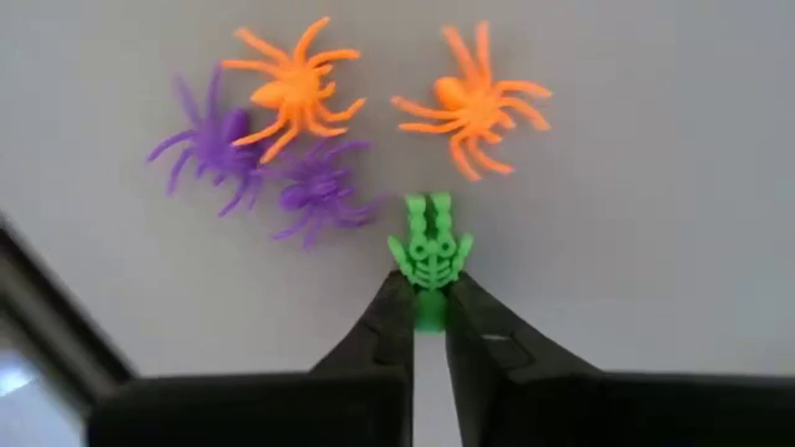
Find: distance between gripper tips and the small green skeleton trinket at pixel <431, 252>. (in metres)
~0.015 metres
